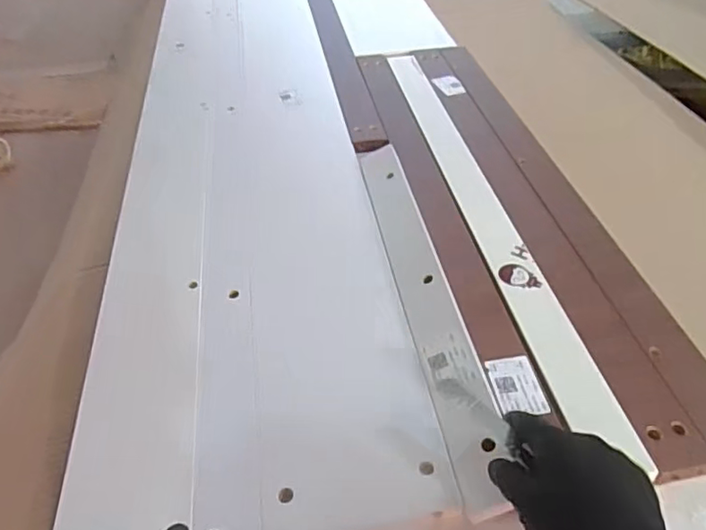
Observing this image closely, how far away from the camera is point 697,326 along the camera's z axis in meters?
0.863

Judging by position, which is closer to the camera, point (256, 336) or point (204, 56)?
point (256, 336)

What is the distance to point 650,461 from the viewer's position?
45.6 cm

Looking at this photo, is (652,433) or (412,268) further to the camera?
(412,268)

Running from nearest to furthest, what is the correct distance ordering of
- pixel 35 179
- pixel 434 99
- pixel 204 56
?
pixel 434 99 → pixel 204 56 → pixel 35 179

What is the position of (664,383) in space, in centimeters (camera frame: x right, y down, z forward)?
(27.1, 10.2, 49.8)

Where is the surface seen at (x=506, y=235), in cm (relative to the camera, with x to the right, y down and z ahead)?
(17.4, -3.4, 64.6)

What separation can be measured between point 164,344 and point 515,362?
326 millimetres

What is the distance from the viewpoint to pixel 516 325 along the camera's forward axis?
1.821 ft

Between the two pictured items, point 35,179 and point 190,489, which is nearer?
point 190,489

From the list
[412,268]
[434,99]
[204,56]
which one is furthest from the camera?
[204,56]

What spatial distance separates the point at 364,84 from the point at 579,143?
407 mm

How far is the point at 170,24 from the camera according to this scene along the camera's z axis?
3.666 feet

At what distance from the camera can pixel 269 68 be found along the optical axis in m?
0.964

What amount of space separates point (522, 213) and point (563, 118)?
1.545ft

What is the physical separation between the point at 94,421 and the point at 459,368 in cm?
30.9

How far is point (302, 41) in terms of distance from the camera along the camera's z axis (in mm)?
1029

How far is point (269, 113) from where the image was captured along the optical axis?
2.815 feet

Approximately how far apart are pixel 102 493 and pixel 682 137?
0.920 metres

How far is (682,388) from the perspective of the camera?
1.615 ft

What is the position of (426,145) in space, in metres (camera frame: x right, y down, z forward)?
(0.099, -0.161, 0.770)

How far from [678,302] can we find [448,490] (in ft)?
2.071

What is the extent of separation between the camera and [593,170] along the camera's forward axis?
0.984 m
